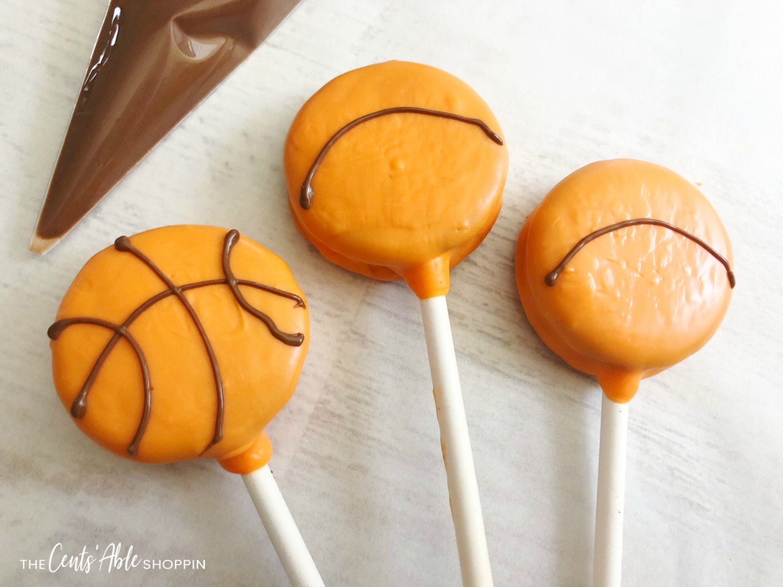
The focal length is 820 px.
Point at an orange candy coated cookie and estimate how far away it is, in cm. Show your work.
Position in the image: (180, 346)
Opposite edges: (55, 374), (307, 318)
Span in pixels = sqrt((307 - 55)^2 + (374 - 318)^2) = 258 px
Real span ≈ 5.1 cm
Distance = focal length * real span / span in pixels = 820 * 5.1 / 258 = 16.2 cm
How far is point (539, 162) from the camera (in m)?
0.20
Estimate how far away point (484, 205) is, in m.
0.17
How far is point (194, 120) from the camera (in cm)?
19.3
